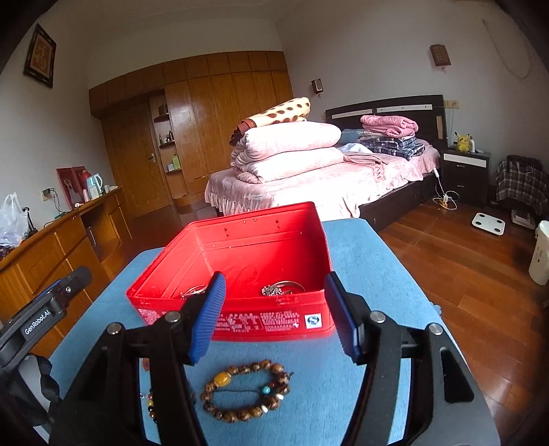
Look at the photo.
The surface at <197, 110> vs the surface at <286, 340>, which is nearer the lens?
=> surface at <286, 340>
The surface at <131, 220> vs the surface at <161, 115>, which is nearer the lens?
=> surface at <131, 220>
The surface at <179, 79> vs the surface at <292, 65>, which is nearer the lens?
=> surface at <179, 79>
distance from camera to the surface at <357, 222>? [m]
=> 0.42
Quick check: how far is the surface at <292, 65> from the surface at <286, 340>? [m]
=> 4.25
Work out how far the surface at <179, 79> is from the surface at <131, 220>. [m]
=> 2.33
